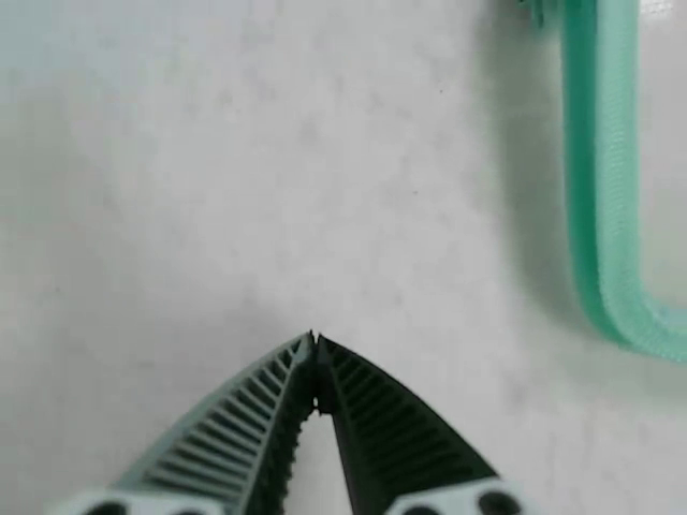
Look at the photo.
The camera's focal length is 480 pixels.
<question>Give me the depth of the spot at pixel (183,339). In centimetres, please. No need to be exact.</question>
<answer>15 cm.</answer>
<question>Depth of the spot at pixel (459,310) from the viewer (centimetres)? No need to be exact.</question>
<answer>15 cm.</answer>
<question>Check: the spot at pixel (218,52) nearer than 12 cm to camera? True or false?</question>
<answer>False.</answer>
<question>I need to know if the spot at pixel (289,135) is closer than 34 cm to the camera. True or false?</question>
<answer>True.</answer>
